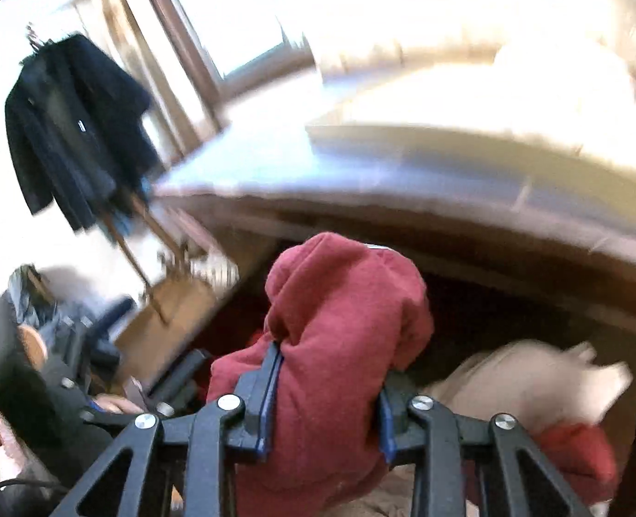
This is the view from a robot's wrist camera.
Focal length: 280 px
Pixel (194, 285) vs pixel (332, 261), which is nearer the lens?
Pixel (332, 261).
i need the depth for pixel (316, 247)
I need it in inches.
About 3.7 in.
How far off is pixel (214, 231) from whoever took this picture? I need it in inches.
About 22.2 in.
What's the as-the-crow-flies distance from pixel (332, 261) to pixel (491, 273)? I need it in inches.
About 4.4 in.
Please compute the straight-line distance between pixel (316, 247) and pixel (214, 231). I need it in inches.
About 20.4 in.
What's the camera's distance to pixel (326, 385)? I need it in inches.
About 2.9 in.
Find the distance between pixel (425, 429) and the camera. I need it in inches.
About 2.4 in.
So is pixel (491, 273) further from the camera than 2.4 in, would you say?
Yes.
